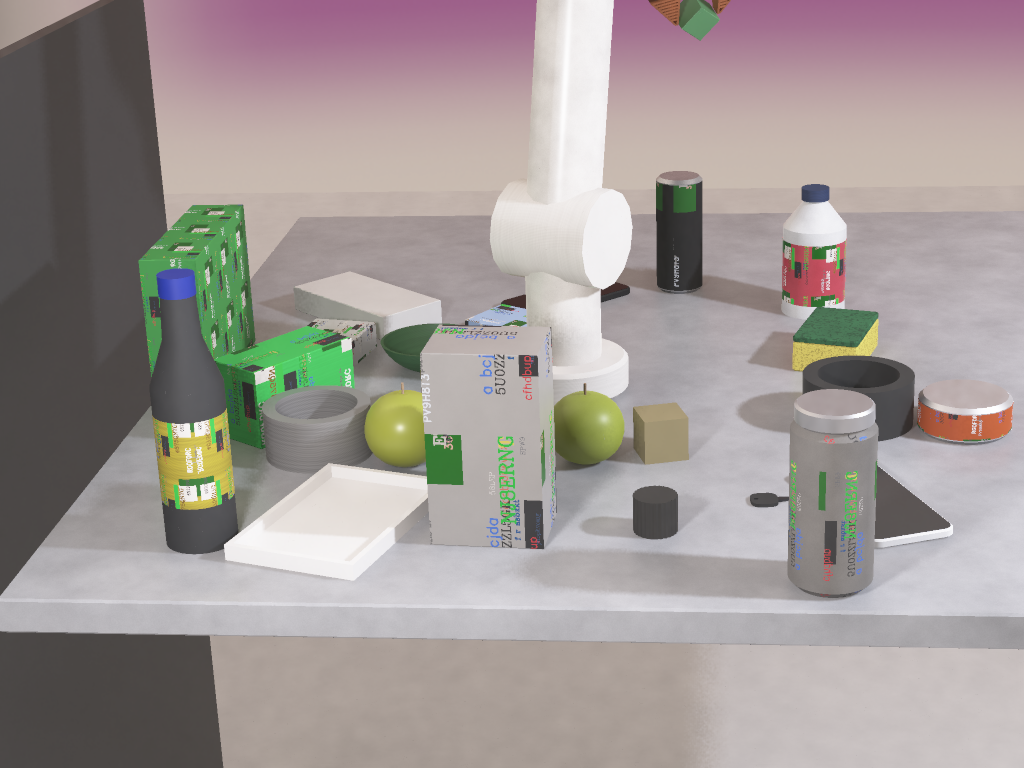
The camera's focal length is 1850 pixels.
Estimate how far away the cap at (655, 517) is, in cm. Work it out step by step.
Actual size: about 4.4 cm
Edges: (655, 486), (655, 539)
Size in the image = 539 - 486 = 53 px
Depth = focal length * actual size / size in the image = 1850 * 4.4 / 53 = 153.6 cm
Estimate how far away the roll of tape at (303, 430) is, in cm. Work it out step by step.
Actual size: about 9.2 cm
Edges: (264, 434), (364, 424)
Size in the image = sqrt((364 - 264)^2 + (434 - 424)^2) = 100 px
Depth = focal length * actual size / size in the image = 1850 * 9.2 / 100 = 170.2 cm
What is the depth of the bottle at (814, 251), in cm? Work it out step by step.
Actual size: about 6.8 cm
Edges: (782, 251), (845, 252)
Size in the image = sqrt((845 - 782)^2 + (252 - 251)^2) = 63 px
Depth = focal length * actual size / size in the image = 1850 * 6.8 / 63 = 199.7 cm
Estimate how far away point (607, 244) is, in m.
1.770
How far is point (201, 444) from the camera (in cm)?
148.2
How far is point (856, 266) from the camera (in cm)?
220.2
